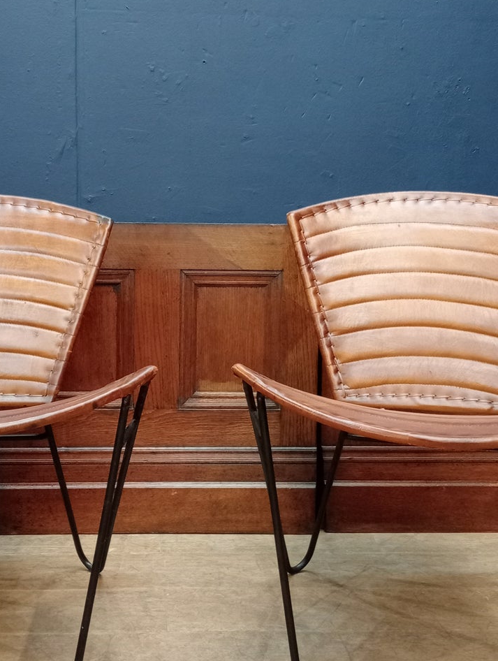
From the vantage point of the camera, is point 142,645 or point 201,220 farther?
point 201,220

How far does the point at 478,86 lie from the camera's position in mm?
2115

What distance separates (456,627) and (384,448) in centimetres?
57

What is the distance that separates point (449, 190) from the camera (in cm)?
213

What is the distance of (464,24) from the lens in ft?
6.89

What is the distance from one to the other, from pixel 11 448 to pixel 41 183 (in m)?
0.64

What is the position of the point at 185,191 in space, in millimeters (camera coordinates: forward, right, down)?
(2049, -156, -340)

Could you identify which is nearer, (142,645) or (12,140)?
(142,645)

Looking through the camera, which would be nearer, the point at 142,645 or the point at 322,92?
the point at 142,645

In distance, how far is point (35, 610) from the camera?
5.16 feet

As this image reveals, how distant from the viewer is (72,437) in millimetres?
2014

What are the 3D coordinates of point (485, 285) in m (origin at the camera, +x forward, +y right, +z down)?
(1.76, 0.48, -0.09)

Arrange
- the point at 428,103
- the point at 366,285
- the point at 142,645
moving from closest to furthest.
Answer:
the point at 142,645 → the point at 366,285 → the point at 428,103

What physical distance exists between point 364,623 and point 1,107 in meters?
1.40

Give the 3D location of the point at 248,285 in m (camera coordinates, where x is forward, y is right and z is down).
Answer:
(2.04, 0.00, -0.11)

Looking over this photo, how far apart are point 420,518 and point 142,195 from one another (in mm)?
1027

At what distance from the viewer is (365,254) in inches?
70.0

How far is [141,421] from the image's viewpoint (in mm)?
2073

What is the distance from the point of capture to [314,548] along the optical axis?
186cm

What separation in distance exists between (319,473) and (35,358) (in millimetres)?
697

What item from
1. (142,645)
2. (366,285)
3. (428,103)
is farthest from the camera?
(428,103)

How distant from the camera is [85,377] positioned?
204 centimetres

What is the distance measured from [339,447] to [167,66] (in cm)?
100
